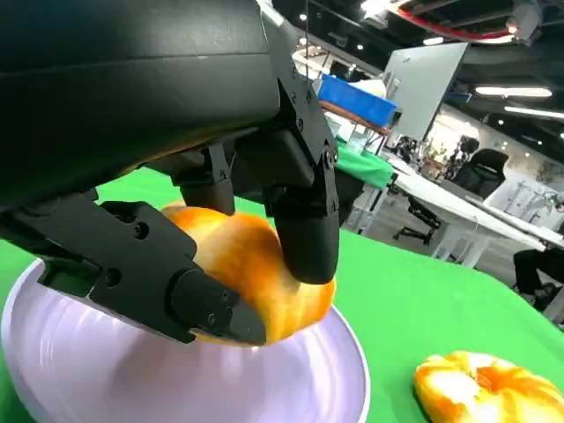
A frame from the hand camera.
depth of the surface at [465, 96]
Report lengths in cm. 526.2
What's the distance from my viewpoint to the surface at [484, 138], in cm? 540.6
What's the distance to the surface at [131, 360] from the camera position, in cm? 17.4
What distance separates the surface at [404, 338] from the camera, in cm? 30.9
